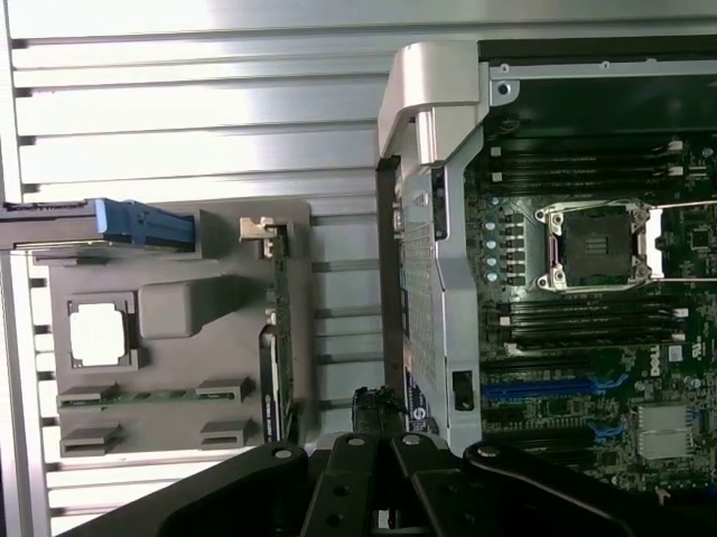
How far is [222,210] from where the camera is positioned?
368mm

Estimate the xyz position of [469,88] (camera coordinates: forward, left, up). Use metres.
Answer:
(0.209, -0.053, 0.088)

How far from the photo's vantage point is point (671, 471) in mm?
372

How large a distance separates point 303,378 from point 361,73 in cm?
26.3

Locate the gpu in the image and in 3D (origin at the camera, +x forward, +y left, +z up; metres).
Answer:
[280,336], at (0.302, 0.052, -0.043)

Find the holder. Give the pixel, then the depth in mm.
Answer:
[179, 308], 230 mm

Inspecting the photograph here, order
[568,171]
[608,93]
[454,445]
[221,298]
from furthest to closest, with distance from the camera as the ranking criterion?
[568,171], [221,298], [608,93], [454,445]

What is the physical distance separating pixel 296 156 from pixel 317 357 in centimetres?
17.3

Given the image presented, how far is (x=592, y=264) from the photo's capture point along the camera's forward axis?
362mm

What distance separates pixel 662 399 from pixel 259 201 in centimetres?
38.0

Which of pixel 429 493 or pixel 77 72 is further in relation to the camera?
pixel 77 72

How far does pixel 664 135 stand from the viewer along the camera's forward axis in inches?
14.11

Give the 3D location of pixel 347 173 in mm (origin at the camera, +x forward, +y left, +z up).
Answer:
(376, 8, 85)

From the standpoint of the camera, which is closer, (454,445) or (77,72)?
(454,445)

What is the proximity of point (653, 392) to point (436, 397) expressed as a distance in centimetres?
24.7

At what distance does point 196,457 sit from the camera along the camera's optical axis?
37.7 cm

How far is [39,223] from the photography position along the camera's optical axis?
0.713 feet

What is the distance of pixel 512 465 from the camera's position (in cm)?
9.7

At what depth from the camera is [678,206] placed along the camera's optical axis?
1.187 feet
